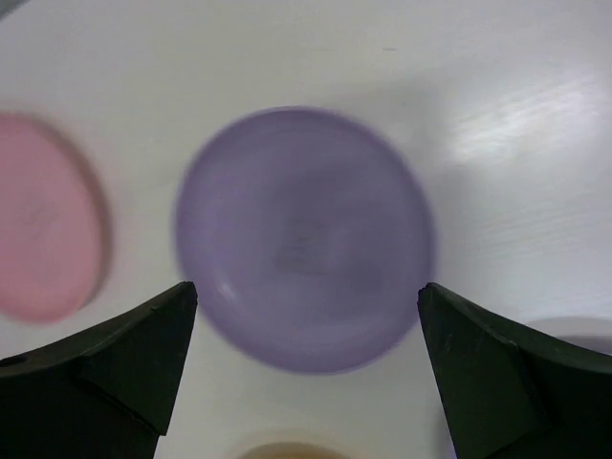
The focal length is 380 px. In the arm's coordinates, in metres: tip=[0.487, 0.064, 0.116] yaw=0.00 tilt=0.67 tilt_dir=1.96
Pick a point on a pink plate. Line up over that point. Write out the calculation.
Pink plate: pixel (52, 234)
Where the gripper would land: (359, 222)
Offset right in the image ≈ -0.291 m
Offset up in the image ≈ -0.028 m
Image right, in the arm's axes = (cos(yaw), sin(yaw)) = (cos(0.00), sin(0.00)) = (1.000, 0.000)
Image up, in the arm's axes = (-sin(yaw), cos(yaw)) = (0.000, 1.000)
Move = offset right × image right + offset up × image up = -0.291 × (1.000, 0.000) + (-0.028) × (0.000, 1.000) = (-0.291, -0.028) m
Goal = tip + move = (0.487, 0.064) + (-0.291, -0.028) = (0.196, 0.036) m
Length of the move = √((-0.291)² + (-0.028)²) = 0.292 m
Lined up already (within 0.02 m)? 0.292 ≥ 0.02, so no
